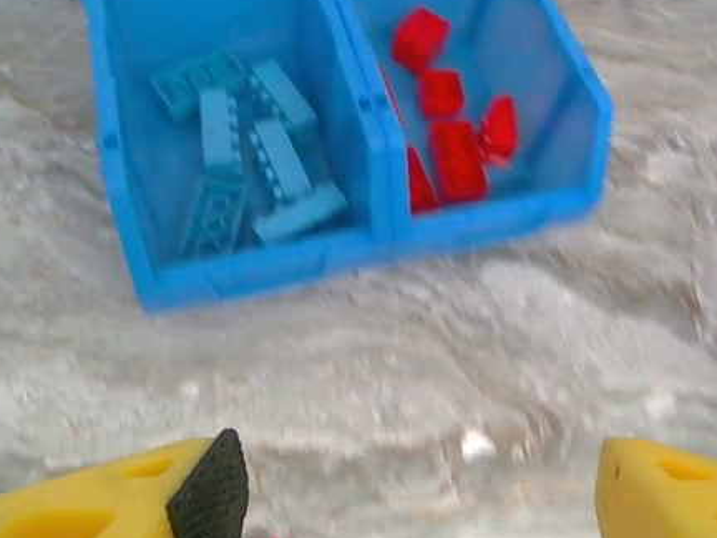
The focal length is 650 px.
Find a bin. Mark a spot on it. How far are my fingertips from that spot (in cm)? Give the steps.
Where the fingertips would meet: pixel (415, 473), depth ≈ 9.3 cm
Bin: pixel (259, 268), depth ≈ 38.5 cm
Forward = object depth - fingertip depth = 38.5 - 9.3 = 29.2 cm
Right of the fingertips ≈ -8.8 cm
Down from the fingertips ≈ -1.2 cm
Straight-line distance = √(forward² + right² + down²) = √(29.2² + (-8.8)² + (-1.2)²) = 30.5 cm
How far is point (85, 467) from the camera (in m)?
0.37
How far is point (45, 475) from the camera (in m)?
0.36
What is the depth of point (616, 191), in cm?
52.3
